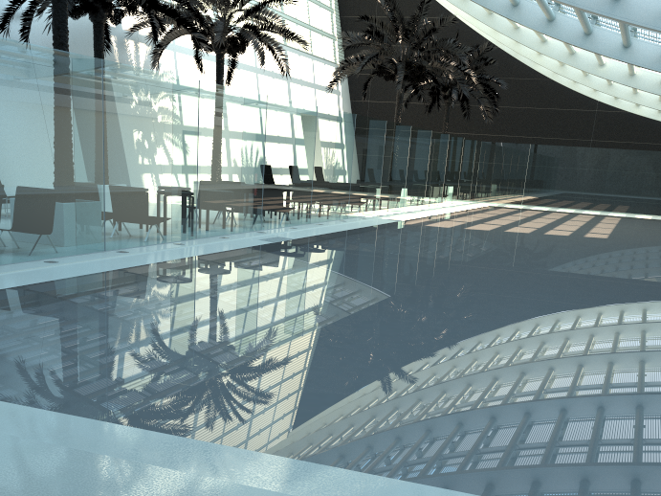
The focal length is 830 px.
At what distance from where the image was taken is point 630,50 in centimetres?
2159

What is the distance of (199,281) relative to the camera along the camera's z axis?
10.8 metres

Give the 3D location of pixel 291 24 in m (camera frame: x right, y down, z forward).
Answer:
(-1.66, -8.92, 37.38)

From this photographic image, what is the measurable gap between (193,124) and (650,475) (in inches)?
461

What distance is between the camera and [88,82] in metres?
12.2

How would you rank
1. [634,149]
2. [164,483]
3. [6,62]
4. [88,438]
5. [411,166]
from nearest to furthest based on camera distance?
1. [164,483]
2. [88,438]
3. [6,62]
4. [411,166]
5. [634,149]

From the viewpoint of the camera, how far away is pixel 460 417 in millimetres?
5527

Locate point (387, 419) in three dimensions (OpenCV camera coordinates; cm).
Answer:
(38, 110, 536)

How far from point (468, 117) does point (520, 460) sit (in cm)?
3802

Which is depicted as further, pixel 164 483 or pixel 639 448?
pixel 639 448

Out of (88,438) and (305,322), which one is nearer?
(88,438)

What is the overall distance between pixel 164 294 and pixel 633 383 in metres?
5.21

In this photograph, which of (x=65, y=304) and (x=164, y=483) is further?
(x=65, y=304)

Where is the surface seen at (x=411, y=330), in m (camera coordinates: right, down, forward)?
(0.82, 0.82, 8.46)

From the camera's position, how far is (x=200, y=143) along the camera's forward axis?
15.3m

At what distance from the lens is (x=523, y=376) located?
6.83 m

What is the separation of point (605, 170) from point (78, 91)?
3066 centimetres

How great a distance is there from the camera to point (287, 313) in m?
8.94

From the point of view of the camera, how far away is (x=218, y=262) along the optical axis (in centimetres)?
1273

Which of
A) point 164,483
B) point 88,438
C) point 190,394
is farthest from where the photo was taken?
point 190,394

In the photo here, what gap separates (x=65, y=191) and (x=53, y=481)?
336 inches

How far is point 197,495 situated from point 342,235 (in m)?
15.2

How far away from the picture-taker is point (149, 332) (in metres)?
7.51
